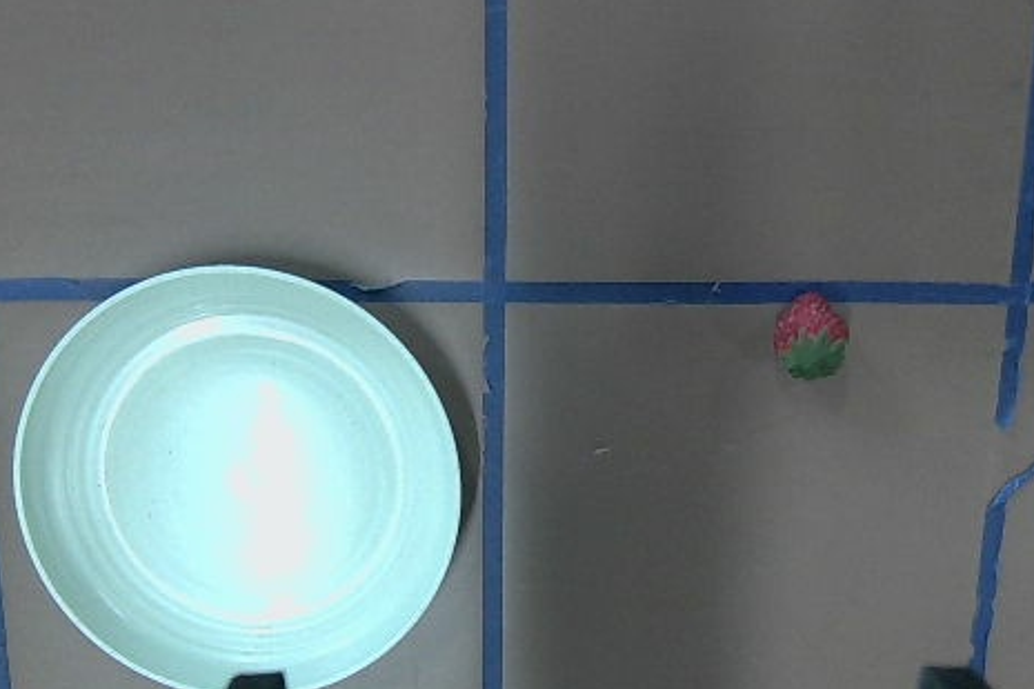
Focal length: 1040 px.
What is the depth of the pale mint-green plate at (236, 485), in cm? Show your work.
Real span ≈ 19.3 cm
Opposite edges: (17, 490), (457, 469)
Span in pixels = √((457 - 17)² + (490 - 469)²) = 441 px
Distance = focal length · real span / span in pixels = 1040 · 19.3 / 441 = 45.5 cm
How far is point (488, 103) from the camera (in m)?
0.447
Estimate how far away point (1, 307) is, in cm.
46.2
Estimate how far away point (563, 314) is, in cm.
46.6
